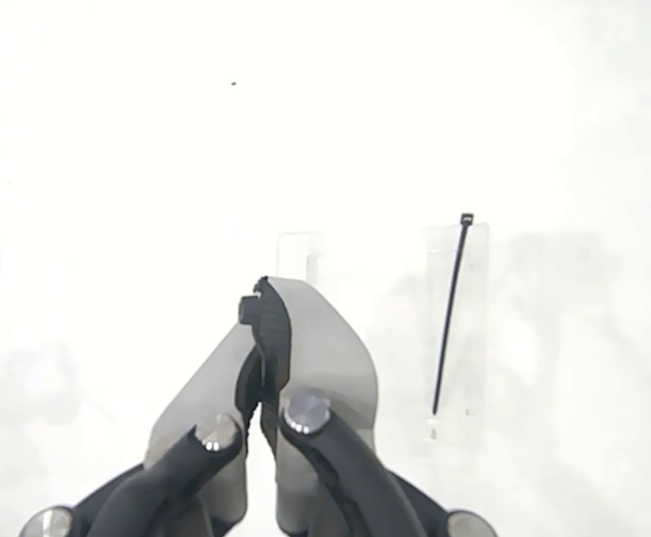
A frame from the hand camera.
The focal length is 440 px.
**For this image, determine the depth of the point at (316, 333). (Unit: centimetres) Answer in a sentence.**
The distance between the lens and the point at (316, 333) is 9.6 centimetres.

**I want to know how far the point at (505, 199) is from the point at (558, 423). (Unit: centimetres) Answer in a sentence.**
The 3D distance between the point at (505, 199) and the point at (558, 423) comes to 11.0 centimetres.

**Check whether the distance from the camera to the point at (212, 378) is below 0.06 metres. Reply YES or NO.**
NO.

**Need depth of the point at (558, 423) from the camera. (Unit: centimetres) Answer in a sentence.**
The distance from the camera to the point at (558, 423) is 20.3 centimetres.

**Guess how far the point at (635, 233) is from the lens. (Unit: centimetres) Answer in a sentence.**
The point at (635, 233) has a depth from the camera of 20.7 centimetres.

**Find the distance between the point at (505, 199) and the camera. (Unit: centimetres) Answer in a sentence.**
The point at (505, 199) is at a depth of 22.4 centimetres.

